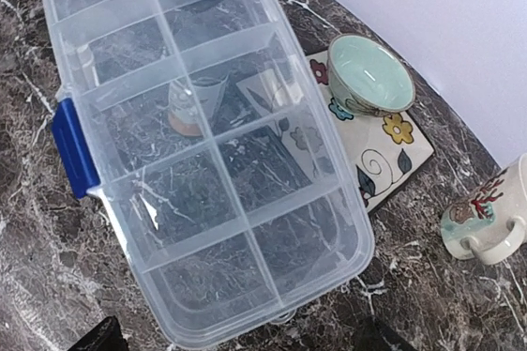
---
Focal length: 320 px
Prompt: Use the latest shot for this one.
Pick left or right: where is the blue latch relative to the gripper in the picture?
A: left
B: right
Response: A

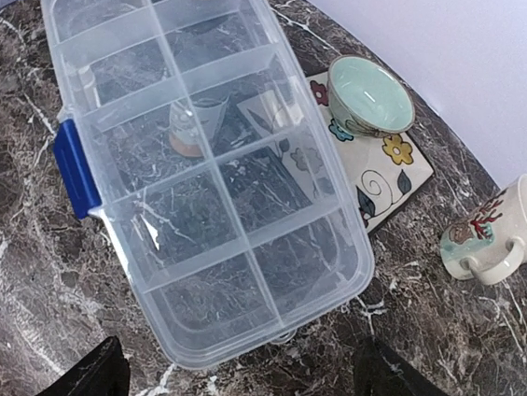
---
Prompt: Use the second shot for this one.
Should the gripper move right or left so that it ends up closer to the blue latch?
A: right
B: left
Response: B

